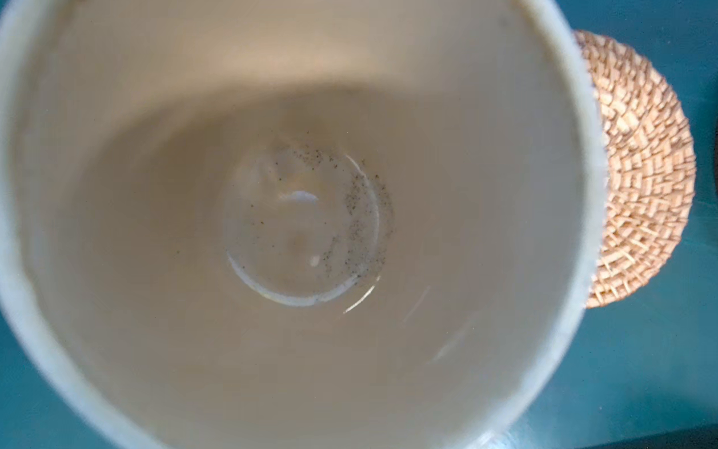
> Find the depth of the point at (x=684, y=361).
about 18.2 cm
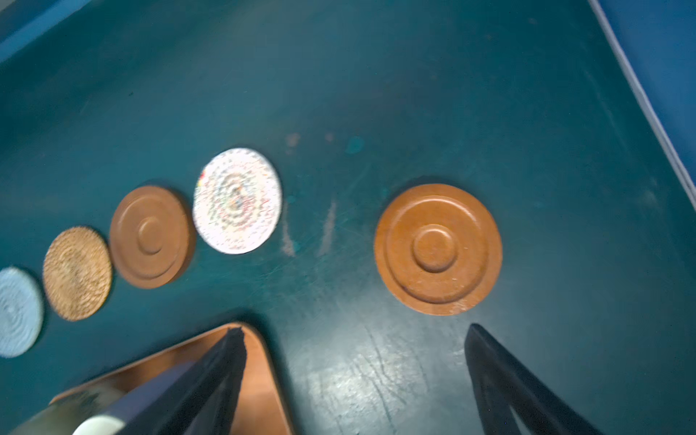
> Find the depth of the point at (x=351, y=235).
about 24.6 cm
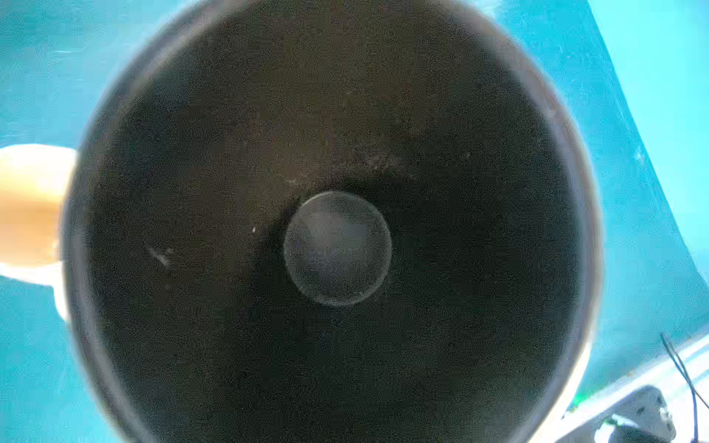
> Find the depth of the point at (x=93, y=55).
about 27.1 cm
